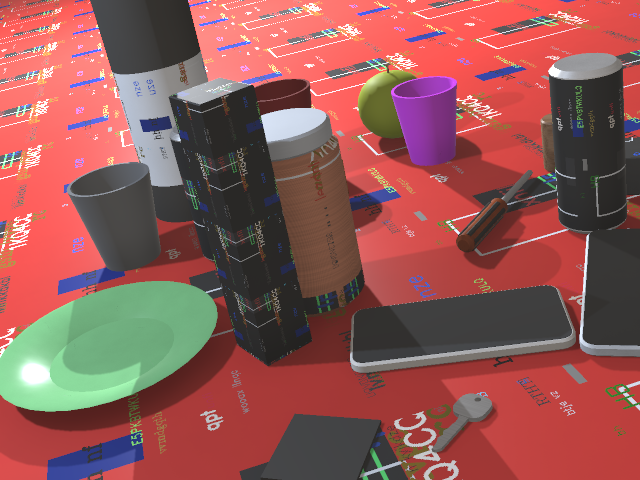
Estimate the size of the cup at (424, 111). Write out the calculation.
True size ≈ 9.3 cm
Edges: (424, 77), (424, 165)
Apparent size = 165 - 77 = 88 px
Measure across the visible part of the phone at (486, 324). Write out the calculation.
True size ≈ 14.7 cm
Edges: (351, 341), (568, 315)
Apparent size = √((568 - 351)² + (341 - 315)²) = 219 px
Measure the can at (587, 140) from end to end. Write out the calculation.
True size ≈ 13.7 cm
Edges: (585, 53), (591, 230)
Apparent size = √((591 - 585)² + (230 - 53)²) = 177 px
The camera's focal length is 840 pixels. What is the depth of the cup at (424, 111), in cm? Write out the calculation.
Depth = focal length × true size / apparent size = 840 × 9.3 / 88 = 88.8 cm
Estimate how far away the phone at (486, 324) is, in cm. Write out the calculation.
Depth = focal length × true size / apparent size = 840 × 14.7 / 219 = 56.4 cm
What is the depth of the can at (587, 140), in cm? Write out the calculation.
Depth = focal length × true size / apparent size = 840 × 13.7 / 177 = 65.0 cm
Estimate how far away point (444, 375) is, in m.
0.54
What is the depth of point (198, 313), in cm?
65.0
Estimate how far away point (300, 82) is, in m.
0.91
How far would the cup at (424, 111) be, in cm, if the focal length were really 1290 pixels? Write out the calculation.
Depth = focal length × true size / apparent size = 1290 × 9.3 / 88 = 136.3 cm
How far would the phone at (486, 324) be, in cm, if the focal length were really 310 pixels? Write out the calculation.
Depth = focal length × true size / apparent size = 310 × 14.7 / 219 = 20.8 cm
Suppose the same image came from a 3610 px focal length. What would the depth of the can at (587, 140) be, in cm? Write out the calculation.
Depth = focal length × true size / apparent size = 3610 × 13.7 / 177 = 279.4 cm
